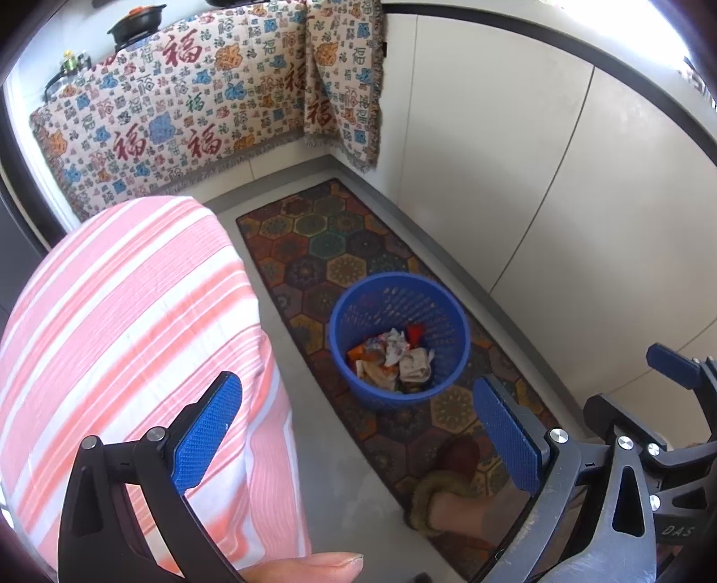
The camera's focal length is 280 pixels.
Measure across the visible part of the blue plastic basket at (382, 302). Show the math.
Real size ≈ 22.8 cm
Edges: (334, 360), (465, 315)
Apparent size = √((465 - 334)² + (360 - 315)²) = 139 px
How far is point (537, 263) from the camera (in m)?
0.482
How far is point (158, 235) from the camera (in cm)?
28.8
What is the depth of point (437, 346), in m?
0.535
